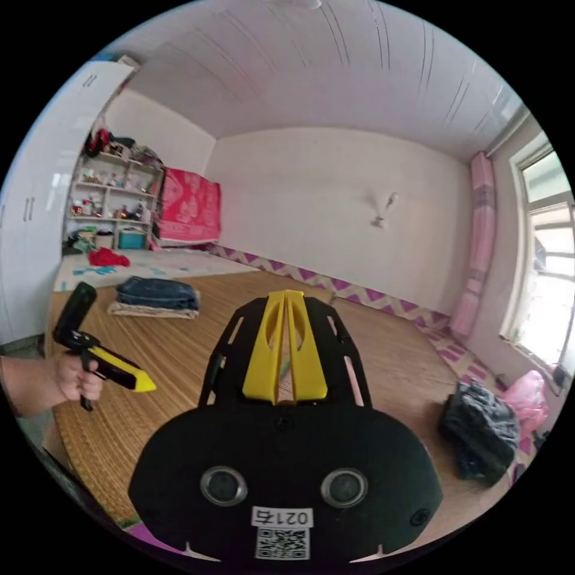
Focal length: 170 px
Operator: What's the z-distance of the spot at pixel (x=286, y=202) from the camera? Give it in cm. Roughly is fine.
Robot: 258 centimetres.
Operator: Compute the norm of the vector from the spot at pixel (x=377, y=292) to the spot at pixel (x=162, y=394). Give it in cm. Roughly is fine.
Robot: 254 centimetres.
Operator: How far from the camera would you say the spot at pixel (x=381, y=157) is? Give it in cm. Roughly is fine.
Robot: 190 centimetres.
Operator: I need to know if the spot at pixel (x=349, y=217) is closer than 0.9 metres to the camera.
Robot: No.
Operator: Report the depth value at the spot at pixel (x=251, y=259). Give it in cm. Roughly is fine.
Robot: 300 centimetres.
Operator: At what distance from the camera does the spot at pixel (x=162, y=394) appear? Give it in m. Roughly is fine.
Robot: 0.36 metres.
